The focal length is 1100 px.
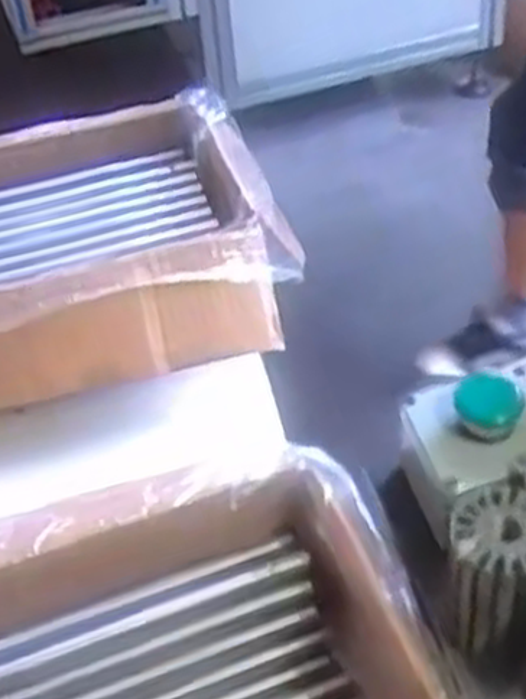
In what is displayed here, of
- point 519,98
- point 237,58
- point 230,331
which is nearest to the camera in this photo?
point 230,331

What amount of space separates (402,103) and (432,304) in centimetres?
80.8

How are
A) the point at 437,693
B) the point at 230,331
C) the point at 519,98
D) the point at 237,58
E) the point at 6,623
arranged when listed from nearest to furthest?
the point at 437,693, the point at 6,623, the point at 230,331, the point at 519,98, the point at 237,58

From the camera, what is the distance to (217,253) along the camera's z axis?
85.1cm

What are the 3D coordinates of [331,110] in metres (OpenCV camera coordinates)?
(0.166, -0.579, 2.632)

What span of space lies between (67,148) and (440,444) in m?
0.54

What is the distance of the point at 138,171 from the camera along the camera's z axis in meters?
0.98

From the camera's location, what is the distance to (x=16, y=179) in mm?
993

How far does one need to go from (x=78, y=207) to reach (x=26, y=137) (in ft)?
0.31

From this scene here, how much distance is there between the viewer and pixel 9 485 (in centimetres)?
83.9

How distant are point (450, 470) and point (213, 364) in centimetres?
29.7

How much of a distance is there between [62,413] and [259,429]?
154 mm

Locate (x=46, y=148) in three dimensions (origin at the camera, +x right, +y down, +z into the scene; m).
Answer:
(-0.199, -0.186, 1.005)

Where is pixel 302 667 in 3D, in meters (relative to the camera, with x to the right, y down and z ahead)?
(0.024, 0.190, 0.668)

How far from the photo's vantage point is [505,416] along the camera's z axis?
24.00 inches

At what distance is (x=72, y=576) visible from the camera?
2.130 feet

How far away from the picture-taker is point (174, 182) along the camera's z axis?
3.150 feet

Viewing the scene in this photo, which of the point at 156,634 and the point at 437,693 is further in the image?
the point at 156,634

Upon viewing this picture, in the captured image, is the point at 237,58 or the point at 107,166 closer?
the point at 107,166

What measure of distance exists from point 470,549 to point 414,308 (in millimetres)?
1608

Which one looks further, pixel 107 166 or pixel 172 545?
pixel 107 166

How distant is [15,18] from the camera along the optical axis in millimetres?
2297

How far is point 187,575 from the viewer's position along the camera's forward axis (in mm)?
662
